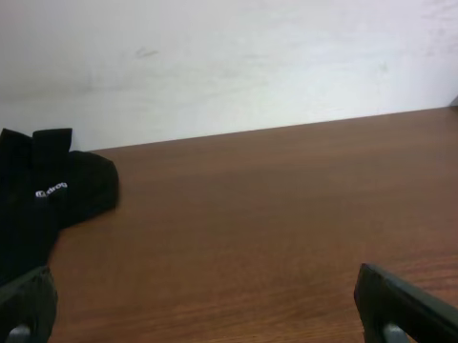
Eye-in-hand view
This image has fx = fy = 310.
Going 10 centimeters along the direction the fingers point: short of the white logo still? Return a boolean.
true
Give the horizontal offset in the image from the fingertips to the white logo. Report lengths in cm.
Should be 24.5 centimeters left.
